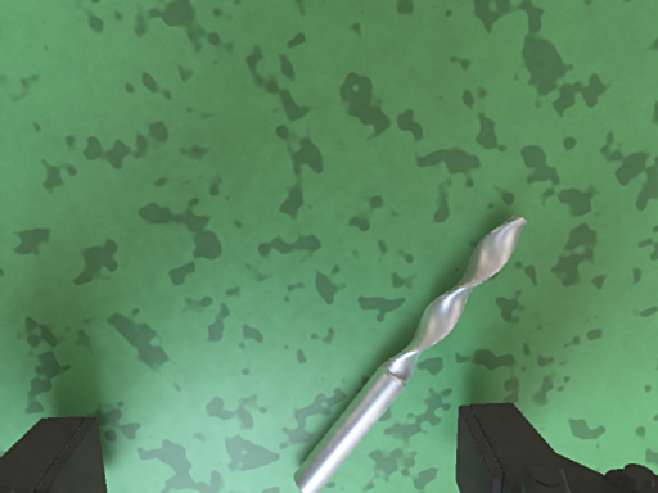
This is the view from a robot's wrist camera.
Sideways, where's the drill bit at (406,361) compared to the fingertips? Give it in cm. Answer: 2.6 centimetres right.
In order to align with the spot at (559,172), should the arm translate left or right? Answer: Right.
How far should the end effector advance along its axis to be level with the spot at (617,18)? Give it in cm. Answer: Approximately 0.6 centimetres.
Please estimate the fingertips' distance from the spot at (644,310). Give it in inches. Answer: Approximately 3.3 inches.
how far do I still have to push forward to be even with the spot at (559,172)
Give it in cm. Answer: Approximately 0.6 centimetres.
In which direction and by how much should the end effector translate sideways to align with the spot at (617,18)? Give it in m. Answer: 0.065 metres right.
